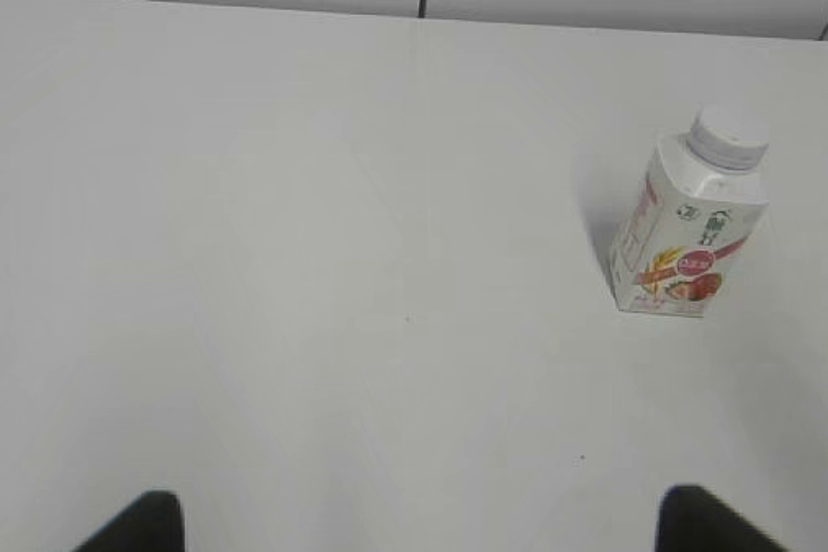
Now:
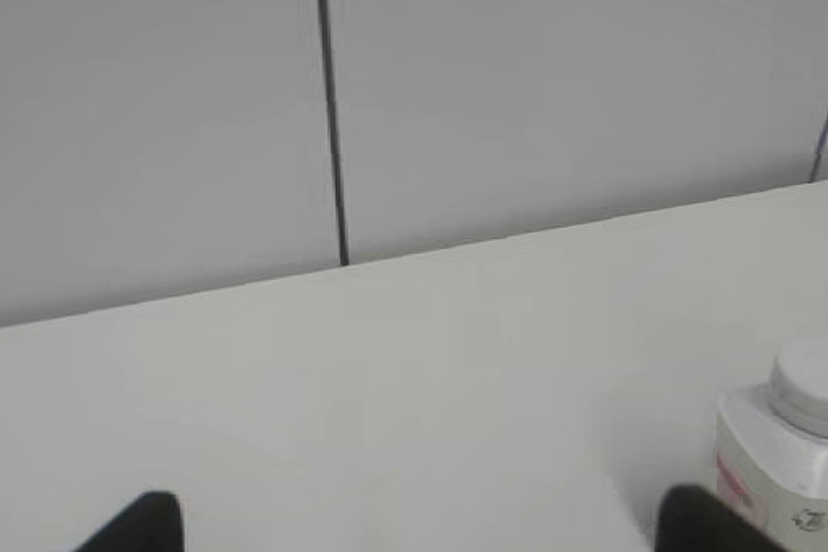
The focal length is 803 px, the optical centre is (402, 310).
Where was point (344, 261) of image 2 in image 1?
[421, 14]
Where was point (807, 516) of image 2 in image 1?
[685, 209]
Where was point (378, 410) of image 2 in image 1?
[427, 124]
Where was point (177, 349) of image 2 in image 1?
[283, 49]
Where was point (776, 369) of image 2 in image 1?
[696, 120]
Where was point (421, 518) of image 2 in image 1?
[443, 194]
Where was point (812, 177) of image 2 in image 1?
[820, 36]
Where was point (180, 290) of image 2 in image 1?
[288, 7]
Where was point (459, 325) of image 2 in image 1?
[500, 82]
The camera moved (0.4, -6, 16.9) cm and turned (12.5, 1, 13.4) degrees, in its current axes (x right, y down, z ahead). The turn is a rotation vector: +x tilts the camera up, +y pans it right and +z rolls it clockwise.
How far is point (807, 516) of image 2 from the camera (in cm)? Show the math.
Same point in image 1: (685, 209)
Lens distortion: small
With the camera's turn undone = (685, 209) rotated by (-12.5, -1, -13.4) degrees = (656, 323)
Shift in y = 323 − 516 = -193 px
Pixels from centre = 323 − 310 = 13 px
Depth = (focal length × move down − pixels from centre × move ahead) ÷ shift = (803 × (-6) − 13 × 16.9) ÷ (-193) = (-4818 − 219.7) ÷ (-193) = -5037.7 ÷ (-193) = 26.1 cm
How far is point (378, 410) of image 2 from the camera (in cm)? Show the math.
Same point in image 1: (427, 124)
Lens distortion: small
With the camera's turn undone = (427, 124) rotated by (-12.5, -1, -13.4) degrees = (390, 302)
Shift in y = 302 − 410 = -108 px
Pixels from centre = 302 − 310 = -8 px
Depth = (focal length × move down − pixels from centre × move ahead) ÷ shift = (803 × (-6) − (-8) × 16.9) ÷ (-108) = (-4818 − (-135.2)) ÷ (-108) = -4682.8 ÷ (-108) = 43.4 cm
